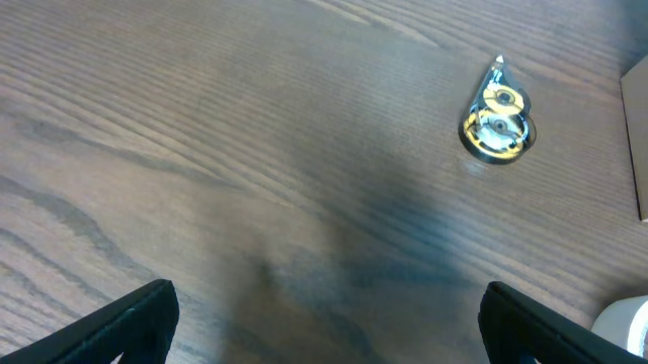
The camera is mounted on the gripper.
Right now, the white tape roll is 156 millimeters from the gripper tips.
